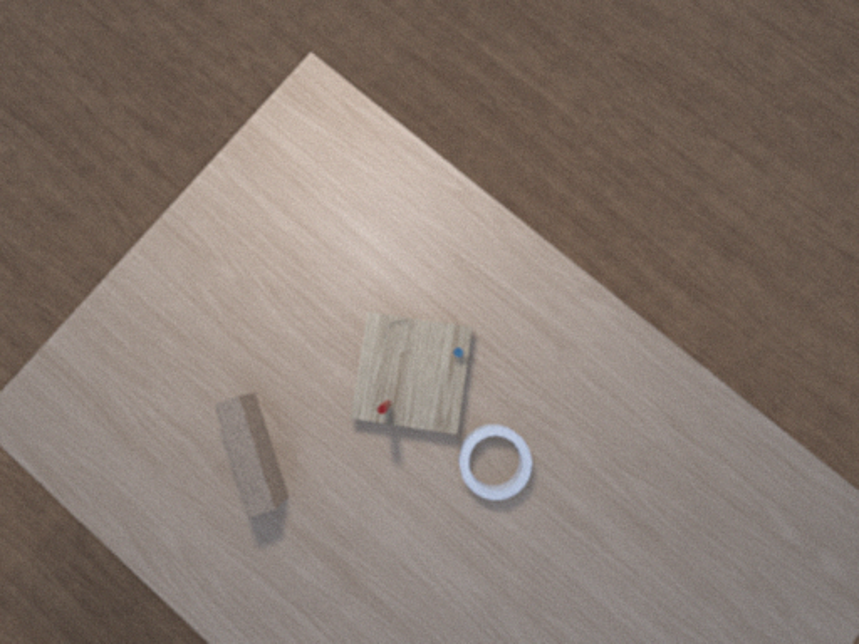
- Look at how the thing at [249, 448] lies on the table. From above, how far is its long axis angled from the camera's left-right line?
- approximately 70°
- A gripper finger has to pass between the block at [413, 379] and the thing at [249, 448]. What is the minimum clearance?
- approximately 12.7 centimetres
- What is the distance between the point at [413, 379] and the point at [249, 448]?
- approximately 24.0 centimetres
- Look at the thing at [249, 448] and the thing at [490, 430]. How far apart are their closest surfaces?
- approximately 25.3 centimetres
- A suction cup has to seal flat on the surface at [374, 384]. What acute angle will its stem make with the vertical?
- approximately 0°
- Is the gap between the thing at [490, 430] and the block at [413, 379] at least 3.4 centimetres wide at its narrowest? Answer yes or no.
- no
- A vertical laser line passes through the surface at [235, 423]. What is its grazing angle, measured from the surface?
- approximately 89°
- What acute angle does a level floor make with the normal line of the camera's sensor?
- approximately 85°
